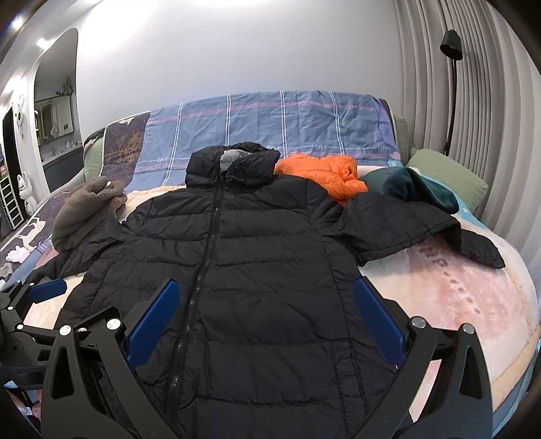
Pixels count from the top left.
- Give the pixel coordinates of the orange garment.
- (325, 175)
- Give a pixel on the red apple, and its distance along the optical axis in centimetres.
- I'd need a view that shows the red apple, and this one doesn't.
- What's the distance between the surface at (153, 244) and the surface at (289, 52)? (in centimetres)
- Around 136.5 centimeters, point to point.
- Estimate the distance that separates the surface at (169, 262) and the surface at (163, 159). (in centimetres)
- Somewhere around 90.4 centimeters.
